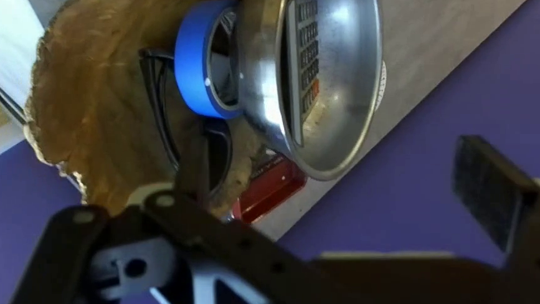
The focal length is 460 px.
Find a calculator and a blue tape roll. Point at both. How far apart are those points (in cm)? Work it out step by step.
Calculator: at (303, 6), depth ~ 30.7 cm
Blue tape roll: at (200, 22), depth ~ 33.4 cm
Gap in the image plane ~ 7.2 cm
Depth gap = 33.4 - 30.7 = 2.7 cm
Straight-line distance = sqrt(gap in the image plane**2 + depth gap**2) = sqrt(7.2**2 + 2.7**2) = 7.7 cm
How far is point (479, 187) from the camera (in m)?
0.142
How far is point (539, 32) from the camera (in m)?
0.851
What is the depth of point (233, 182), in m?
0.400
